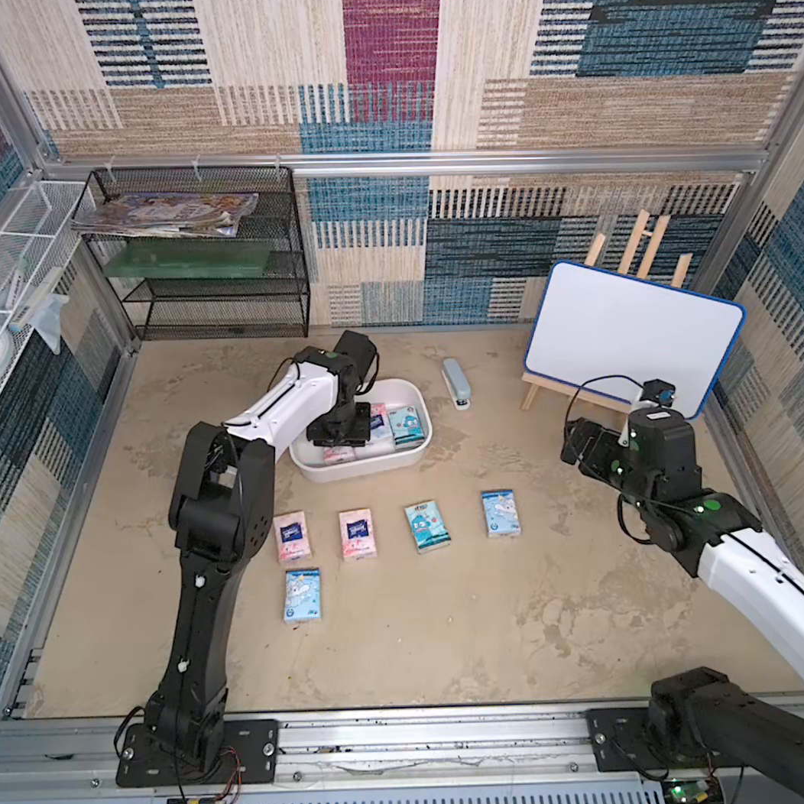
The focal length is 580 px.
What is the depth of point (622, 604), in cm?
86.8
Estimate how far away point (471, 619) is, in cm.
85.8
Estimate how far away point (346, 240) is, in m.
1.10
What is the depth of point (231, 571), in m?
0.60
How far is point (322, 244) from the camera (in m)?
1.11
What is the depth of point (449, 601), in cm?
86.9
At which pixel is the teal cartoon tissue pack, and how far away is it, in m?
(428, 530), 0.916 m
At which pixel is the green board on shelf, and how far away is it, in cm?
(138, 257), 100.5 cm
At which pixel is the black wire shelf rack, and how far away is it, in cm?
(275, 306), 121.4 cm
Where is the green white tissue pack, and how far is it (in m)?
(406, 423), 1.042 m
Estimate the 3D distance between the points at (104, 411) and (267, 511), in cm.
71.4
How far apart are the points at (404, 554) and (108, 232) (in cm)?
64.7
